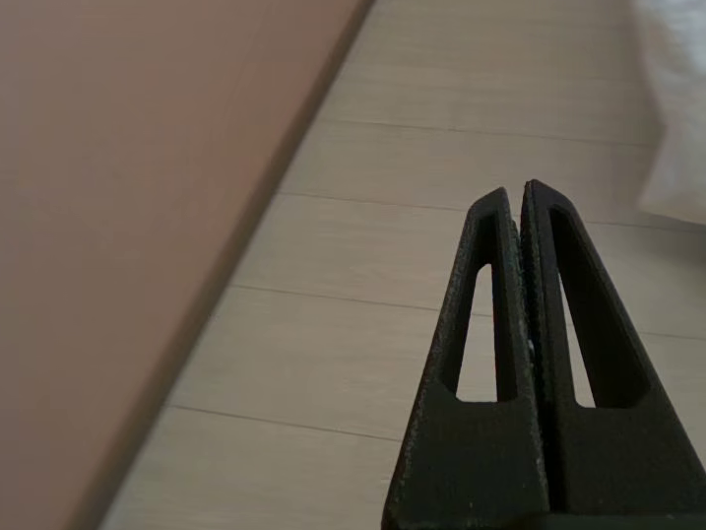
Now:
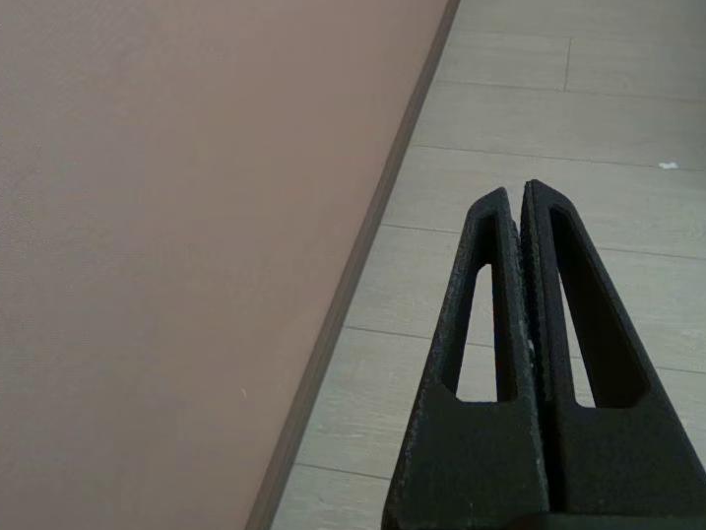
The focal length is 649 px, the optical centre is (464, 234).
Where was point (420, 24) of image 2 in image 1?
[292, 62]
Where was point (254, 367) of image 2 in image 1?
out of view
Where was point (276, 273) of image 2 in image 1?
[32, 371]
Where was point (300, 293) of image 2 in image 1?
[85, 383]
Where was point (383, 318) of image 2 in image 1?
[213, 394]
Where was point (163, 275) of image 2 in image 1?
out of view
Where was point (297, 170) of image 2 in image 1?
[67, 253]
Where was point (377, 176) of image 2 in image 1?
[226, 233]
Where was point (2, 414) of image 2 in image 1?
out of view
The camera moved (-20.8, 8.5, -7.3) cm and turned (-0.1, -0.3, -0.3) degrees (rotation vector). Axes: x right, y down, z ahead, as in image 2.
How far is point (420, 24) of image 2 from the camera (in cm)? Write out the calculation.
Match in image 1: (292, 62)
Lens distortion: small
Corrected for the turn = (292, 62) rotated by (0.1, 0.3, 0.3) degrees = (296, 60)
Disparity in x = 296 - 420 = -124 px
Pixels from centre = 296 - 464 = -168 px
Depth = (focal length * move right - pixels from centre * move ahead) / disparity = (649 * (-20.8) - (-168) * (-7.3)) / (-124) = (-13499.2 - 1226.4) / (-124) = -14725.6 / (-124) = 118.8 cm
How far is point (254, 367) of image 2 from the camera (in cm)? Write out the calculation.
Match in image 1: out of view, so can't triangulate
Depth ~ 65.5 cm
